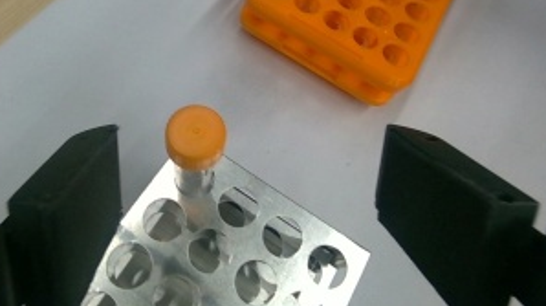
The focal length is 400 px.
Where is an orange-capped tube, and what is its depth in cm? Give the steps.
Position in the image: (195, 151)
Opposite edges: (169, 150), (222, 150)
Apparent span = 222 - 169 = 53 px
Actual span ~ 1.8 cm
Distance = focal length * actual span / apparent span = 400 * 1.8 / 53 = 13.6 cm
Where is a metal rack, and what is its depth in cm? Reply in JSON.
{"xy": [229, 270], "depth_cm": 16.9}
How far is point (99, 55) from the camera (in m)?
0.284
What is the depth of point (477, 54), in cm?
33.3
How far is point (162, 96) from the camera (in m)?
0.278
